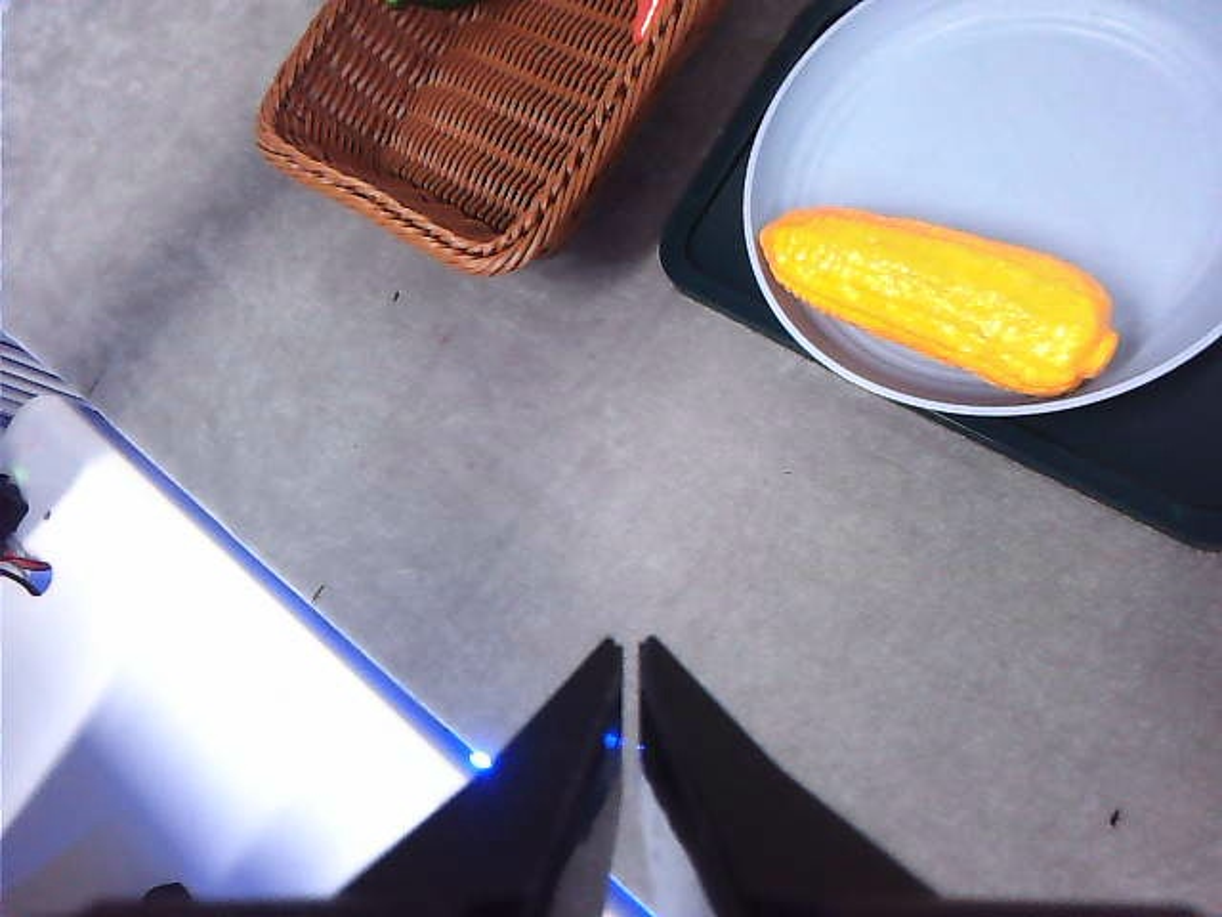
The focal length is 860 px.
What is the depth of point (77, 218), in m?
0.577
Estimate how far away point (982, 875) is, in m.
0.295
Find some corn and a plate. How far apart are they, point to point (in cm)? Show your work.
Corn: pixel (940, 297), depth ≈ 31.1 cm
Plate: pixel (993, 115), depth ≈ 36.0 cm
Offset in the image plane ≈ 9.3 cm
Depth offset = 36.0 − 31.1 = 4.9 cm
Total distance = √(offset in the image plane² + depth offset²) = √(9.3² + 4.9²) = 10.5 cm
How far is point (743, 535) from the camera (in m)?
0.357
